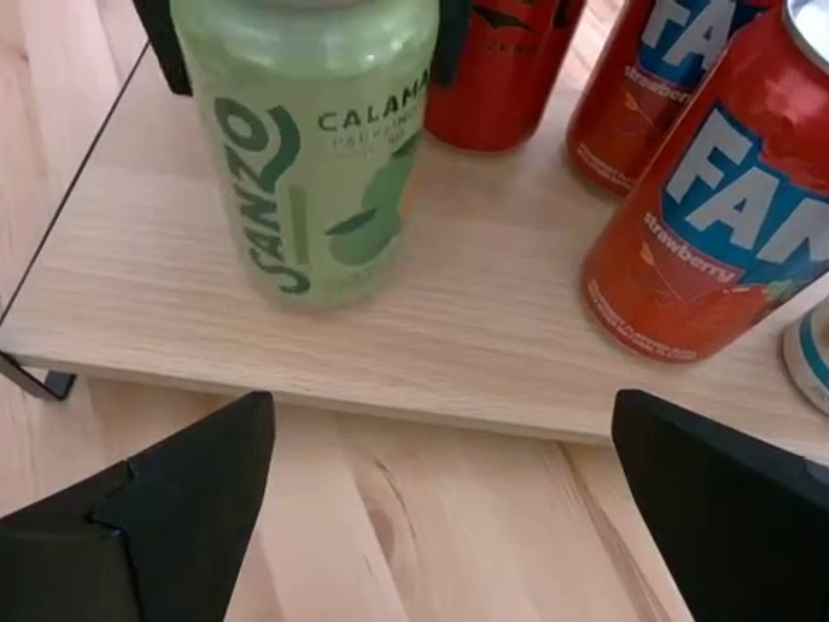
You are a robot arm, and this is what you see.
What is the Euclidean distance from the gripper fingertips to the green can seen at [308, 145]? 7.5 cm, roughly.
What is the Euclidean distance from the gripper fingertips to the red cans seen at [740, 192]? 10.3 cm, roughly.
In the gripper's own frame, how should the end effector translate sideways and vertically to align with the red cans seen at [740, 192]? Move the gripper 8.0 cm right and 3.4 cm up.
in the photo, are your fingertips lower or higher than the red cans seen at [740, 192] In the photo, the fingertips appear lower than the red cans seen at [740, 192].
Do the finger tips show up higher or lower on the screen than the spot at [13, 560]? In the frame, the finger tips appear higher than the spot at [13, 560].
